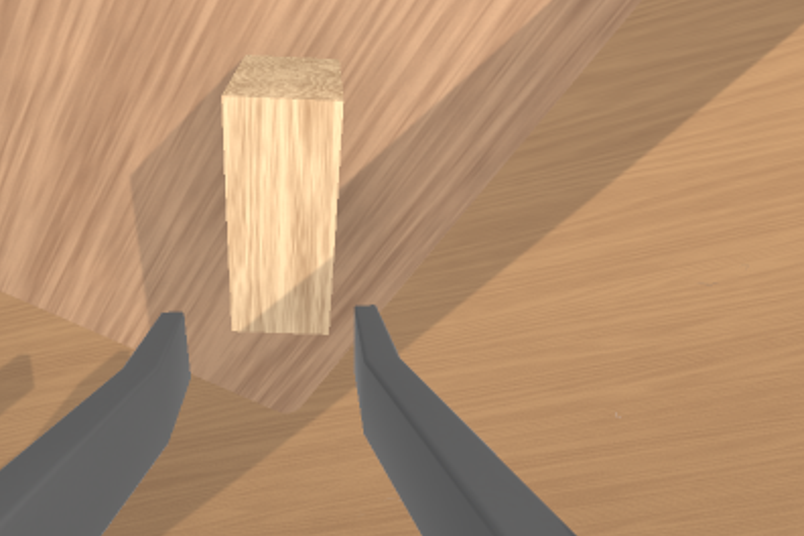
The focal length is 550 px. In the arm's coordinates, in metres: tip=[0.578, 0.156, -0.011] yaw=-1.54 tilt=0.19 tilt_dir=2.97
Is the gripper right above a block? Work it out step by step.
Block: at (283, 191)
Where the gripper would land: (287, 217)
Gap right in the image ≈ -0.001 m
Gap up in the image ≈ 0.010 m
Image right, in the arm's axes = (cos(yaw), sin(yaw)) = (cos(-1.54), sin(-1.54)) = (0.031, -1.000)
Image up, in the arm's axes = (-sin(yaw), cos(yaw)) = (1.000, 0.031)
Move = gap right × image right + gap up × image up = -0.001 × (0.031, -1.000) + 0.010 × (1.000, 0.031) = (0.010, 0.001) m
New position = tip + move = (0.578, 0.156) + (0.010, 0.001) = (0.588, 0.157) m
Length of the move = √(0.010² + 0.001²) = 0.010 m
Lined up (within 0.02 m)? 0.010 < 0.02, so yes
